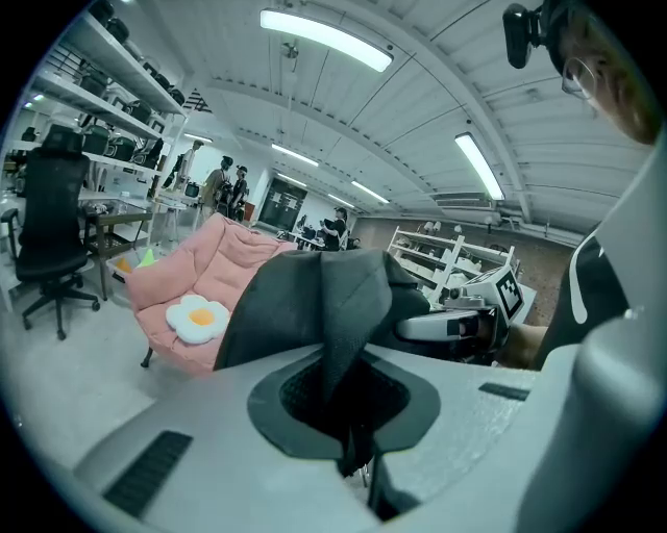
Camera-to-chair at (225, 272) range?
about 0.88 m
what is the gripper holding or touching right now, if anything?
it seems to be holding a piece of dark grey or black fabric.
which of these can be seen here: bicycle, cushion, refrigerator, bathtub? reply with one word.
cushion
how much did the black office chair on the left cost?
can't tell from the photo
